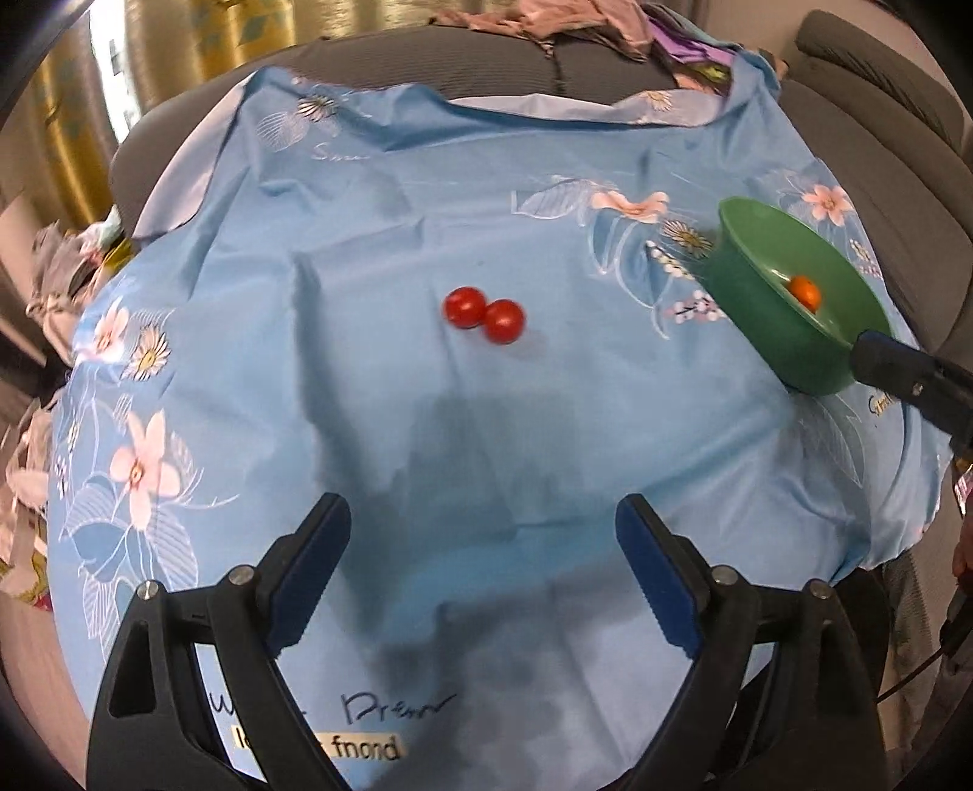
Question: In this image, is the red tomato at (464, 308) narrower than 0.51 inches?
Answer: No

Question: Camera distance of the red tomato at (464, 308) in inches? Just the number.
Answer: 9.3

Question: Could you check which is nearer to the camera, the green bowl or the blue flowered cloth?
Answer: blue flowered cloth

